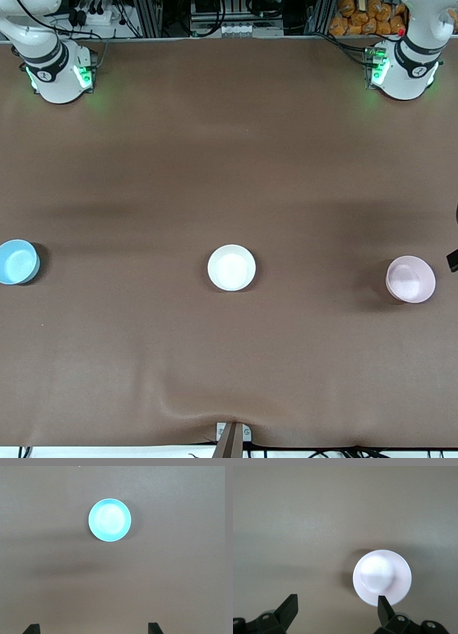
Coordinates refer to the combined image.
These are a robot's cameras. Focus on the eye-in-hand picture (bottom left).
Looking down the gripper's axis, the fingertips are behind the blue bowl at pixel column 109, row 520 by 40.6 centimeters.
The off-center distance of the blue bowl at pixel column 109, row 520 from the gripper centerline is 2.5 centimeters to the right.
